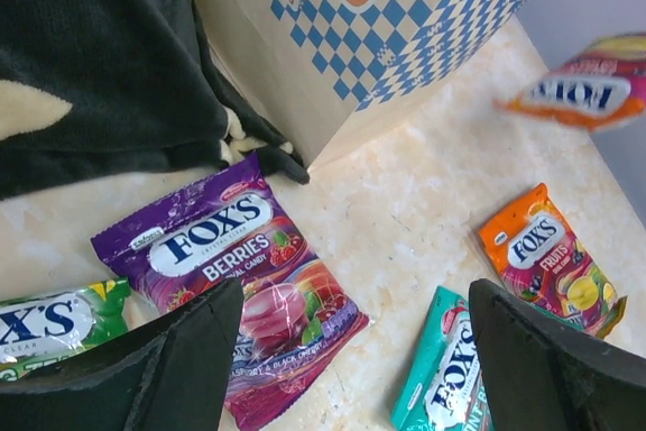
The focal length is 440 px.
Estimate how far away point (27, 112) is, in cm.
23.7
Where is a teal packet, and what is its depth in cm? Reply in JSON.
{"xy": [441, 410], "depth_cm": 35.2}
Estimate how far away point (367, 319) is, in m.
0.36
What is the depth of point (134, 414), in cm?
7.8
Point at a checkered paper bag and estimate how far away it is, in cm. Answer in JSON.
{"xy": [333, 48], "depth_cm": 28.0}
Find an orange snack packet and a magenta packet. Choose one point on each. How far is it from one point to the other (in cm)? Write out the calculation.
Orange snack packet: pixel (543, 264), depth ≈ 45.3 cm
Magenta packet: pixel (219, 228), depth ≈ 31.8 cm
Difference in the image plane ≈ 29.7 cm
Depth difference = 45.3 - 31.8 = 13.5 cm
Straight-line distance = sqrt(difference in the image plane^2 + depth difference^2) = sqrt(29.7^2 + 13.5^2) = 32.6 cm
